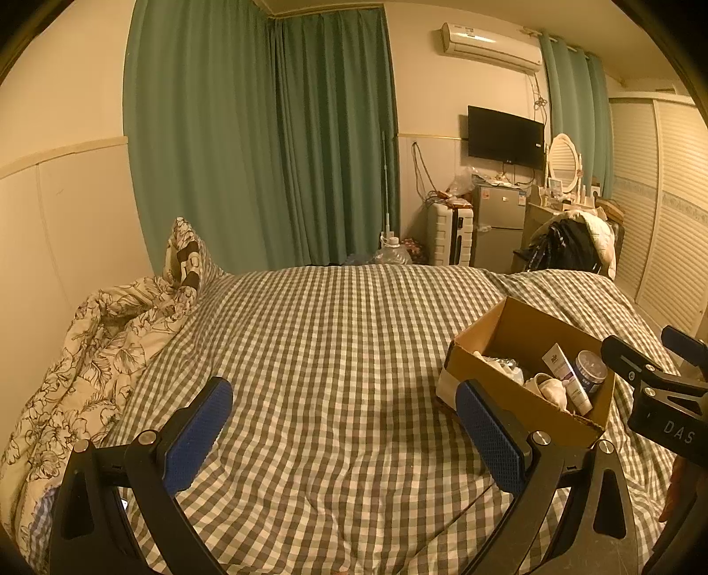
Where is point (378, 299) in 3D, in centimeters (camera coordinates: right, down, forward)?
(7.3, -0.7, 57.5)

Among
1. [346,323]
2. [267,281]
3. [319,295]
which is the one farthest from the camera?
[267,281]

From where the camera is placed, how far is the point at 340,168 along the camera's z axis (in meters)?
2.034

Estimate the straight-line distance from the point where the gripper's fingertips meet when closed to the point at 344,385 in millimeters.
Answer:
286

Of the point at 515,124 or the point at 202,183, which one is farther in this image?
the point at 515,124

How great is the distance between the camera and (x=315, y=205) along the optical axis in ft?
7.172

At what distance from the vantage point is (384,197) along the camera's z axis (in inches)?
84.25

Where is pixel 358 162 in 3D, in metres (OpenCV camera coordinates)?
(0.121, -1.137, 2.007)

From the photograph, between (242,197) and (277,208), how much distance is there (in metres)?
0.602

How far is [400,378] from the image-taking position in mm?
401

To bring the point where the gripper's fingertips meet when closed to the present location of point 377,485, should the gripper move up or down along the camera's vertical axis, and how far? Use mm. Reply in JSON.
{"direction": "down", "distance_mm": 178}

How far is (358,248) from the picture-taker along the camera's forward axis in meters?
2.328

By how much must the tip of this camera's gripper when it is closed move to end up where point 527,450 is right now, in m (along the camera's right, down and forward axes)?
(0.055, 0.009, -0.072)

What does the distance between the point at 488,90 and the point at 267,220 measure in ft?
6.780

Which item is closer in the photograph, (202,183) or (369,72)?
(202,183)

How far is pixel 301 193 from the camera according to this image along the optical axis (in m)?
2.139

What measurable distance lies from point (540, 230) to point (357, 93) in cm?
169.9

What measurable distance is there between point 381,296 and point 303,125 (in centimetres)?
196.3

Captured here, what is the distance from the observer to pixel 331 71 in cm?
160.9

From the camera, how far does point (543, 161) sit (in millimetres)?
1609

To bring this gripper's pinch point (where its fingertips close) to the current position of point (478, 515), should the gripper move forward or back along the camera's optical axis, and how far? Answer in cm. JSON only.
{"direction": "forward", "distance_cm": 5.1}

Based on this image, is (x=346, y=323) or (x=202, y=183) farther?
(x=202, y=183)

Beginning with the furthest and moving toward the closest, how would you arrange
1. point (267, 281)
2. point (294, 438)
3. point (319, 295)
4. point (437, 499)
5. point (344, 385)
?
point (267, 281) → point (319, 295) → point (344, 385) → point (294, 438) → point (437, 499)

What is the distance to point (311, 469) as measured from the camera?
0.292m

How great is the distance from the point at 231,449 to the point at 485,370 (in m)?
0.323

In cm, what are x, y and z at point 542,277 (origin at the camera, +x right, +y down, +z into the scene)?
(55.1, -7.1, 60.9)

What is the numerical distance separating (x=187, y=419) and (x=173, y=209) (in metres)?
1.050
